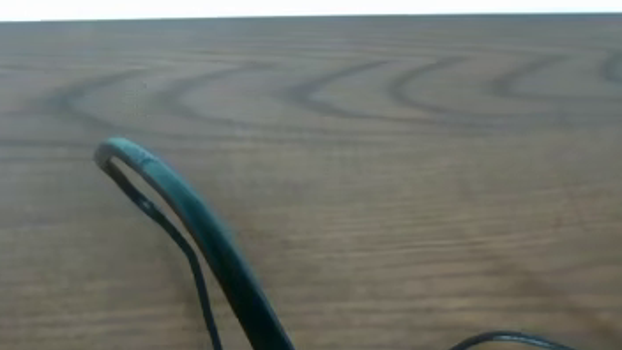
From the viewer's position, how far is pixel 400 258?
0.433m

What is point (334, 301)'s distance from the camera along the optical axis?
1.329 feet

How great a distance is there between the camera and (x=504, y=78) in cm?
56.6

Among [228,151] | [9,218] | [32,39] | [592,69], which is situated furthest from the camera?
[592,69]

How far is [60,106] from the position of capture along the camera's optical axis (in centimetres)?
47.0

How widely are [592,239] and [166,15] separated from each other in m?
0.427

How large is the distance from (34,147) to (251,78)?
0.609 ft

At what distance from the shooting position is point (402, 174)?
480 mm

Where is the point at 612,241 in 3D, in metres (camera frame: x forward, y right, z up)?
(0.471, 0.254, -0.056)

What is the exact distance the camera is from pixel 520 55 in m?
0.588

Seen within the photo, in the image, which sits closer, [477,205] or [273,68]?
[477,205]

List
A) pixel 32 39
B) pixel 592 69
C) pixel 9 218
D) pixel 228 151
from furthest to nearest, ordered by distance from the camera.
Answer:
1. pixel 592 69
2. pixel 32 39
3. pixel 228 151
4. pixel 9 218

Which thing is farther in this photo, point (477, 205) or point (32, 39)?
point (32, 39)

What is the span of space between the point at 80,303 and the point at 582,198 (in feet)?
1.346

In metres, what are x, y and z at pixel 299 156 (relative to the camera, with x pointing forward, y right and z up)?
(0.475, -0.009, 0.015)

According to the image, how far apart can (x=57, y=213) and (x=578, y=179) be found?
16.96 inches

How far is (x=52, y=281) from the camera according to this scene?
0.385 metres

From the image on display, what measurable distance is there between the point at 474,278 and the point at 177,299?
0.220 m

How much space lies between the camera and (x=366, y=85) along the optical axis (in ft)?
1.745

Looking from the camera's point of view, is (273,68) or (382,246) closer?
(382,246)

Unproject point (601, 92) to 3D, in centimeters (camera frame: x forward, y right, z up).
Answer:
(57.5, 29.4, 8.3)

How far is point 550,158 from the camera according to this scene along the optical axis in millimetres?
514

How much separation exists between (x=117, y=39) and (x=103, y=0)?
0.036m
